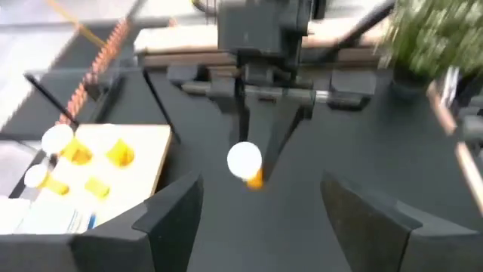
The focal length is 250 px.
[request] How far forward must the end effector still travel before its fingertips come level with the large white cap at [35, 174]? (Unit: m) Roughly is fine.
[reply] 0.24 m.
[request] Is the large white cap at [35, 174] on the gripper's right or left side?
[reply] Left.
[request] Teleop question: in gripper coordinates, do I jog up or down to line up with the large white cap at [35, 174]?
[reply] Down.
